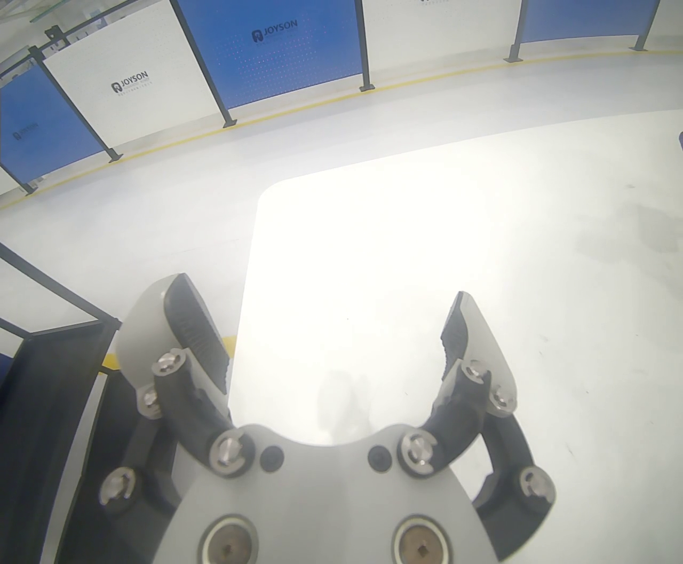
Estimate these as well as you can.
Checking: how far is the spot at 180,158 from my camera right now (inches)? That's 95.6 in.
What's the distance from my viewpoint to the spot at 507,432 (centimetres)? Roughly 7.4 cm.
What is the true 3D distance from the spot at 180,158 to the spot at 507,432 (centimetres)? Looks like 307.3 cm.
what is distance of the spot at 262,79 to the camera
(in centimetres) I'd estimate 237.2 cm.
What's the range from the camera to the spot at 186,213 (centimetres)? Looks like 184.9 cm.
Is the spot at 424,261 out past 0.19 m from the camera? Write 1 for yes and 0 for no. 1
